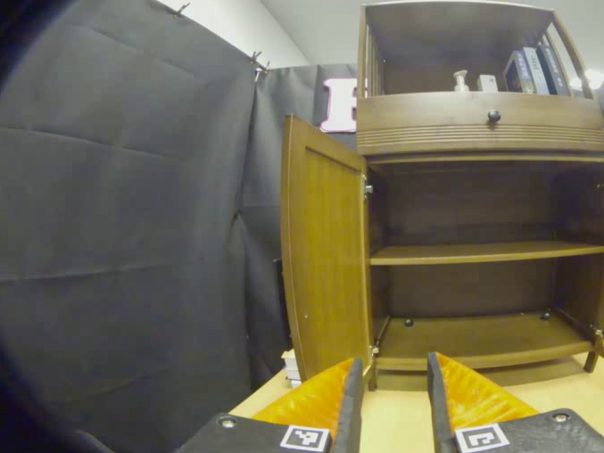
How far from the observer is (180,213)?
987 millimetres

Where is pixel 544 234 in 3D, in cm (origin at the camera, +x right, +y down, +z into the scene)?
(75.8, 3.6, 66.4)

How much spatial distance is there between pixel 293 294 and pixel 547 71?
0.966 metres

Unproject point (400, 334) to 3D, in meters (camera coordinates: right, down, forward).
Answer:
(0.275, 0.378, 0.769)

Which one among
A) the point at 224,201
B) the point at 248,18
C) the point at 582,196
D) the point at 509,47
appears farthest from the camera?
the point at 248,18

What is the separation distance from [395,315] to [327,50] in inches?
120.62

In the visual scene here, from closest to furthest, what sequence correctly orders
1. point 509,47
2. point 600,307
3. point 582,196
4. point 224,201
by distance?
point 600,307 < point 582,196 < point 509,47 < point 224,201

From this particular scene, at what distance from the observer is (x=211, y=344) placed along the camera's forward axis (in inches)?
38.58

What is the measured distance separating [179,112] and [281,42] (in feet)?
6.433

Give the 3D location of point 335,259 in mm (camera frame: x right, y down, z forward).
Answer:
(55, 63, 471)

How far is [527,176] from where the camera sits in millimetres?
679

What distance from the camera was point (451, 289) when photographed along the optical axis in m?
0.819

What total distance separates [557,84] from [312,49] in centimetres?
286.4

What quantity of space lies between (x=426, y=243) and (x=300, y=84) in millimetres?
1174

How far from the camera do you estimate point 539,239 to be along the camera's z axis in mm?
672

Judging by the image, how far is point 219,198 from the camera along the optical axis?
1155 mm

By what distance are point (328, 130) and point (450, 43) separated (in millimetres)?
725

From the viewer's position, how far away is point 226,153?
120.7cm

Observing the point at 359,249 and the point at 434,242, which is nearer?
the point at 359,249

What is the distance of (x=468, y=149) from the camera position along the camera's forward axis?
493mm

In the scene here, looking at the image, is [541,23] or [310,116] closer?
[541,23]

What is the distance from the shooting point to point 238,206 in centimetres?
127.0

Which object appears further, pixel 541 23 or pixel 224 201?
pixel 224 201
